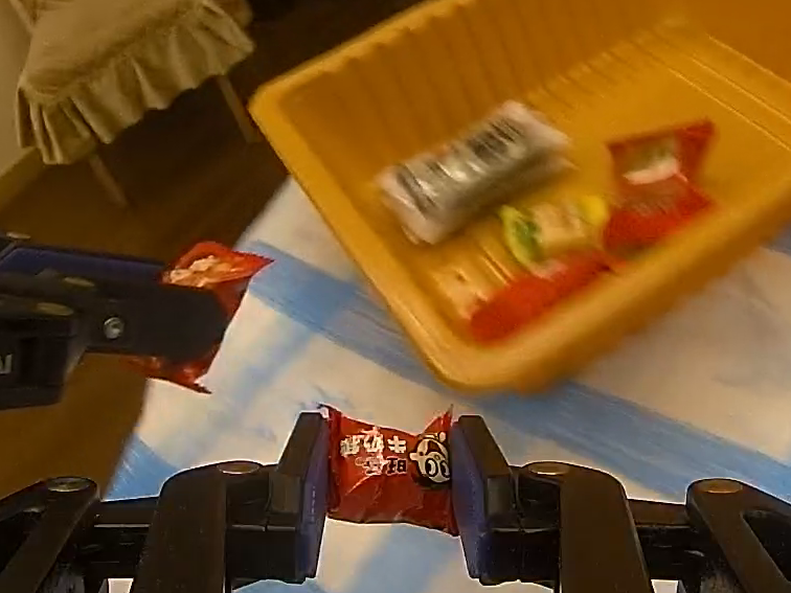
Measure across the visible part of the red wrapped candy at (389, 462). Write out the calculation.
Real size ≈ 1.8 cm
Edges: (386, 524), (391, 427)
Size in the image = √((391 - 386)² + (524 - 427)²) = 97 px
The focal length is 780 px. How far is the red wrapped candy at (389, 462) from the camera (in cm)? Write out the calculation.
Depth = focal length × real size / size in the image = 780 × 1.8 / 97 = 14.5 cm
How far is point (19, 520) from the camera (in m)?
0.080
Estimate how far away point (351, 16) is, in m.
2.085
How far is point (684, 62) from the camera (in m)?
0.391
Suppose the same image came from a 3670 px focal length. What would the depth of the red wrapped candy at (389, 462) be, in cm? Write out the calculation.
Depth = focal length × real size / size in the image = 3670 × 1.8 / 97 = 68.1 cm
